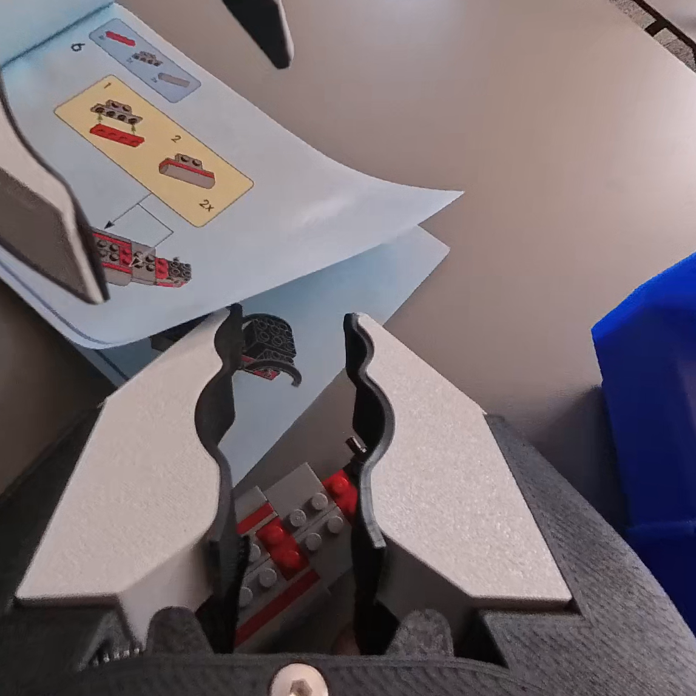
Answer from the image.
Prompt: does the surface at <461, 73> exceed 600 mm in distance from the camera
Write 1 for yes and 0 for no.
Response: 0

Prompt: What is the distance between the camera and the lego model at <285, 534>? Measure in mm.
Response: Around 139 mm.

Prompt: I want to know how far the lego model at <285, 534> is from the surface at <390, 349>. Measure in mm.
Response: Around 64 mm.

